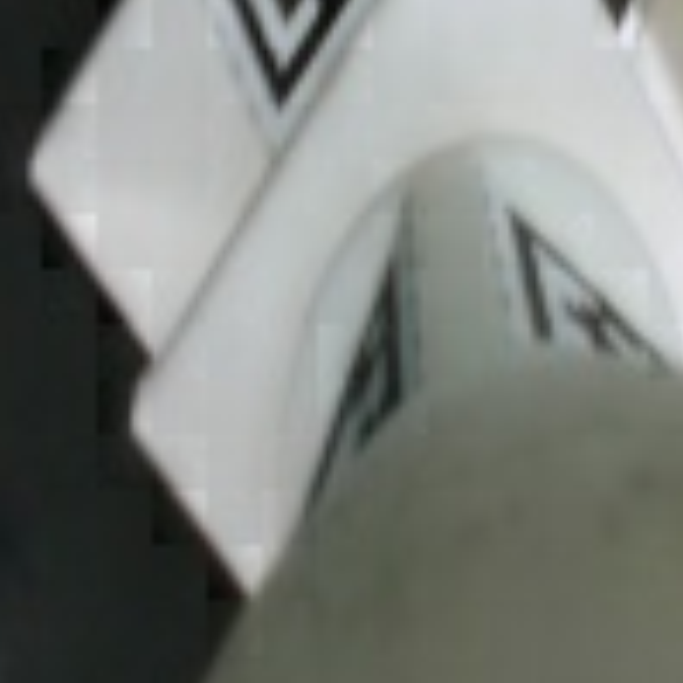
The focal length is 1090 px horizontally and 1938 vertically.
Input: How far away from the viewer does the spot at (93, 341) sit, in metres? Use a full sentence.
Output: Looking through the camera, the spot at (93, 341) is about 0.190 m away.
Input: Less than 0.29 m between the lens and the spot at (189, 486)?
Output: Yes
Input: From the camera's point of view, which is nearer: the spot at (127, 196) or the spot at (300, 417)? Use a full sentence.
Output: When the spot at (127, 196) and the spot at (300, 417) are compared by distance to the camera, the closer is the spot at (300, 417).
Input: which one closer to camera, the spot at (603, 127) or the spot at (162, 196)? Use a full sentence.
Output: In this photo, of the spot at (603, 127) and the spot at (162, 196), the one closer to the camera is the spot at (603, 127).
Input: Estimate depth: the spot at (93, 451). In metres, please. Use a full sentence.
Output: The spot at (93, 451) appears at a camera distance of 0.194 m.
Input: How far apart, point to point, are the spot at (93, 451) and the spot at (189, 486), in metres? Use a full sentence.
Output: The spot at (189, 486) lies at a distance from the spot at (93, 451) of about 0.072 m.
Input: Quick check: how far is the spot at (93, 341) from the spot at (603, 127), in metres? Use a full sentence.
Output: The spot at (93, 341) and the spot at (603, 127) sit about 0.101 m from each other.
